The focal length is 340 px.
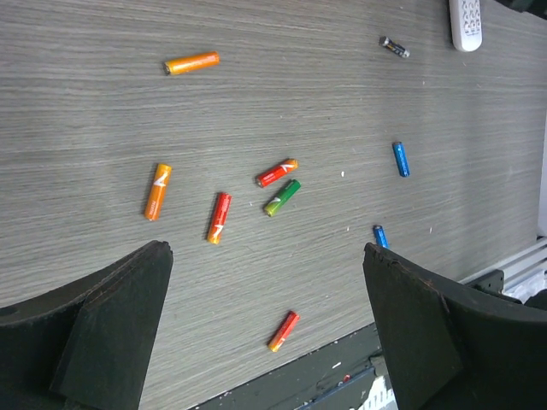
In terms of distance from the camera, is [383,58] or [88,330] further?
[383,58]

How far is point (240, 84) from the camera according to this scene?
285mm

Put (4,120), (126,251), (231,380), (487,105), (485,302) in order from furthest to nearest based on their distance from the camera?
(487,105) → (231,380) → (126,251) → (4,120) → (485,302)

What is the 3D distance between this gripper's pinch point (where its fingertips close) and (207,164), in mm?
149

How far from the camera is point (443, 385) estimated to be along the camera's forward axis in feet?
0.265

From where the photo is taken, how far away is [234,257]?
11.87 inches

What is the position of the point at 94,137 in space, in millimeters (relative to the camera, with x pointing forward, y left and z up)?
(232, 125, 48)

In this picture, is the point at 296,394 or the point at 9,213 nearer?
the point at 9,213

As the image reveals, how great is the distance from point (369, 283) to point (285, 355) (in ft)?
0.797

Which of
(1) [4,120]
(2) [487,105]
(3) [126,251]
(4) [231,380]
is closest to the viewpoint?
(1) [4,120]

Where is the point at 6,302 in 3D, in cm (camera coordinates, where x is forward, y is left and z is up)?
(21.6, 17.5, -6.3)

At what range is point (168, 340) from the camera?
0.911ft

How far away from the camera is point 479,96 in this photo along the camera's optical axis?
485 mm

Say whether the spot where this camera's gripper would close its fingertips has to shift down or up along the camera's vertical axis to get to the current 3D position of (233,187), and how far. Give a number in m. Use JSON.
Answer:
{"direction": "up", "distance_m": 0.035}

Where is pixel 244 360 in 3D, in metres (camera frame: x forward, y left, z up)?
(0.321, 0.028, -0.148)

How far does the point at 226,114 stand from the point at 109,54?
94 mm

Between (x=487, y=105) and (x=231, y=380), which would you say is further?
(x=487, y=105)

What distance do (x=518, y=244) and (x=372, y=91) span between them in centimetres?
46.8

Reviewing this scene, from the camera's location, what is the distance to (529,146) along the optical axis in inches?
23.27

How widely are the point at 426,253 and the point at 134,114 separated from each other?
40.2 centimetres

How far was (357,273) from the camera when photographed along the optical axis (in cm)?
39.0

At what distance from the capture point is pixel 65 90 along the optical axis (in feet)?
0.720

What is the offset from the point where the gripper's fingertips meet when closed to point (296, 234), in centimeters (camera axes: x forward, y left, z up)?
(18.6, -2.5, -0.9)

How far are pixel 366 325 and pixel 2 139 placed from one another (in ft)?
1.294

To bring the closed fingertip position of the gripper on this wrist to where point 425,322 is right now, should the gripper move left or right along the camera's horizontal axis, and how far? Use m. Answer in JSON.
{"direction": "right", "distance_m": 0.044}

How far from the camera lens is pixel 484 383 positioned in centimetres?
6.7

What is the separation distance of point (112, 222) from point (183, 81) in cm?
12.0
